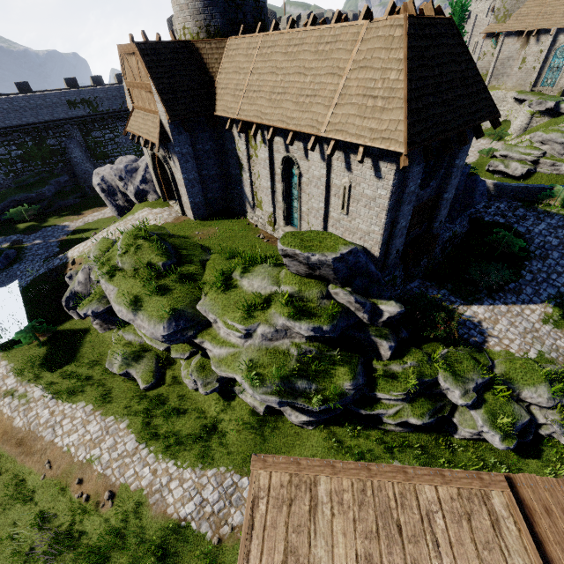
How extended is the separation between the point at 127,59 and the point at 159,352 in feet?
53.2

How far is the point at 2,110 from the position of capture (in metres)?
29.7

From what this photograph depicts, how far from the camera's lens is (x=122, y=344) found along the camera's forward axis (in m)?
15.1

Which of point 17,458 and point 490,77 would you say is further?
point 490,77

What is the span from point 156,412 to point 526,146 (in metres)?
35.1

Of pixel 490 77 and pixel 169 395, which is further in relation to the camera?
pixel 490 77

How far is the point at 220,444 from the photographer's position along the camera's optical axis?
11664 mm

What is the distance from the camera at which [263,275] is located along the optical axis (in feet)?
38.1

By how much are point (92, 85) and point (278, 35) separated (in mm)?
36639

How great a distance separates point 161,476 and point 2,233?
99.7 ft

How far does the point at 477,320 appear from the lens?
44.0 feet

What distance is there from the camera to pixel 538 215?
17281mm

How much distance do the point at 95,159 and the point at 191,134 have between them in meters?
29.5

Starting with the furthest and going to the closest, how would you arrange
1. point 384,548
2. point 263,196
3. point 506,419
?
1. point 263,196
2. point 506,419
3. point 384,548

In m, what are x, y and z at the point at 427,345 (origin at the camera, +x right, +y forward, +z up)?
(6.29, 12.16, -2.72)

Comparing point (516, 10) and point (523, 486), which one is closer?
point (523, 486)

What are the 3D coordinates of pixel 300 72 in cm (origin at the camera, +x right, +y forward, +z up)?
(78, 1160, 861)

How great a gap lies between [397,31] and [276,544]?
13.8m

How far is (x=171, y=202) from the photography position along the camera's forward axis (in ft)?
69.8

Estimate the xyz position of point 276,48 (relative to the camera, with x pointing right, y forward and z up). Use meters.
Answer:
(-0.26, 12.63, 10.48)

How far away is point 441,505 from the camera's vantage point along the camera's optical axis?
17.8 feet

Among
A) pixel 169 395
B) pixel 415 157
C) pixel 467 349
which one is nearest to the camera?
pixel 415 157

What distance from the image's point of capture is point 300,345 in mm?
10812
